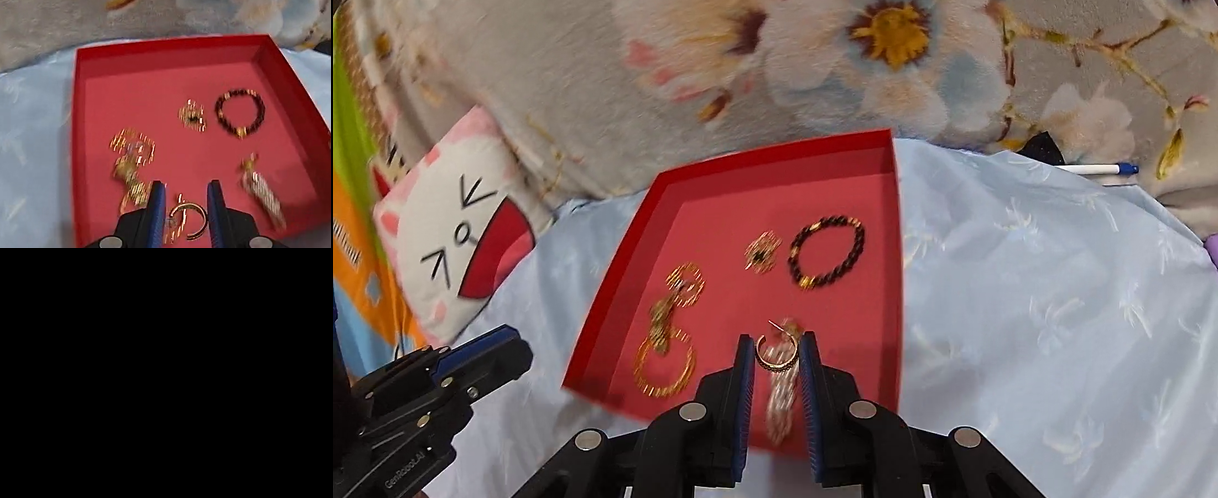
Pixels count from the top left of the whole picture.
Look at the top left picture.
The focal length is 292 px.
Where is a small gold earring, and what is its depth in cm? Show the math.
Location: (192, 116)
Edge pixels: (182, 106), (206, 127)
Size in the image = sqrt((206 - 182)^2 + (127 - 106)^2) = 32 px
Real size ≈ 3.7 cm
Distance from the camera = focal length * real size / size in the image = 292 * 3.7 / 32 = 33.8 cm
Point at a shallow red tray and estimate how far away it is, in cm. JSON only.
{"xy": [100, 108], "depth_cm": 32.3}
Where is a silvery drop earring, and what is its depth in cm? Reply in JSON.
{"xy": [263, 191], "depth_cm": 26.0}
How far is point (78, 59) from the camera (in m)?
0.312
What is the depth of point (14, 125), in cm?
29.9
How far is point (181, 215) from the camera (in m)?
0.250
